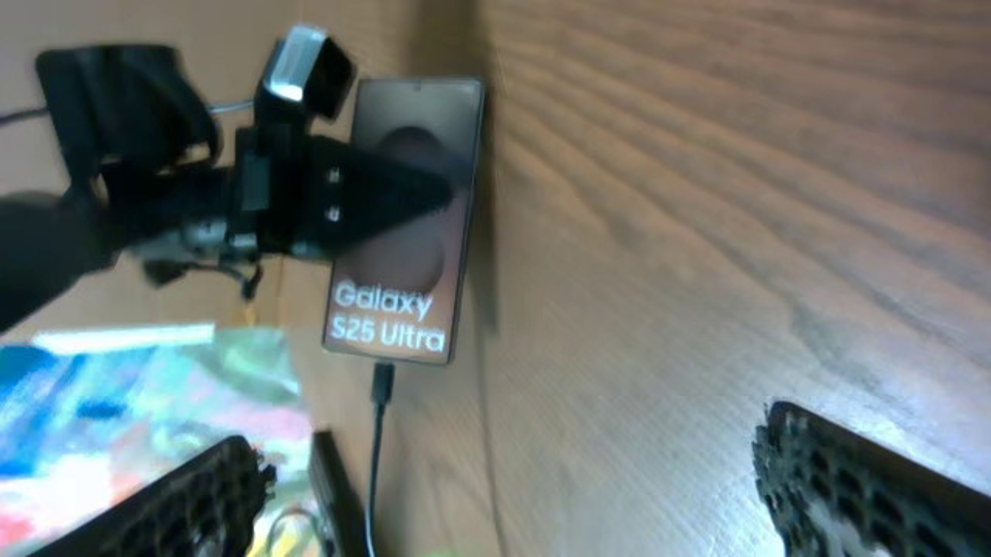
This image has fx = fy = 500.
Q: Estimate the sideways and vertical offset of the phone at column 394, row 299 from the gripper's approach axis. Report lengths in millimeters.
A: It's 55 mm to the left and 57 mm down in the gripper's frame.
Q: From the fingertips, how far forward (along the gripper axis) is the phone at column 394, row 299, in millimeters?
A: Something like 177 mm.
